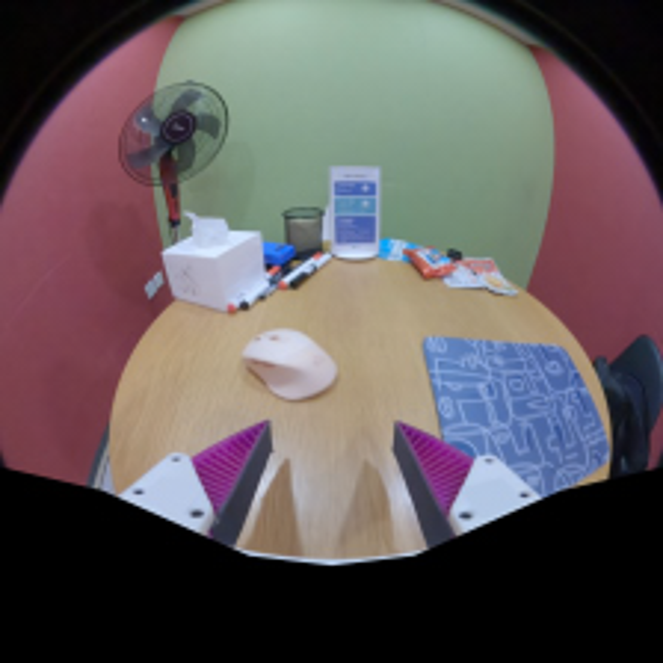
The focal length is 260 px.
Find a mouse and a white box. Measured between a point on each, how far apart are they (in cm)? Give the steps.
Mouse: pixel (291, 365), depth: about 24.8 cm
White box: pixel (214, 276), depth: about 34.5 cm
Offset in the image plane: about 17.3 cm
Depth offset = 34.5 - 24.8 = 9.7 cm
Total distance = sqrt(offset in the image plane^2 + depth offset^2) = sqrt(17.3^2 + 9.7^2) = 19.8 cm
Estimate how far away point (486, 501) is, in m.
0.06
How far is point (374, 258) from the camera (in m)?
0.55
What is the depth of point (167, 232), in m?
1.25
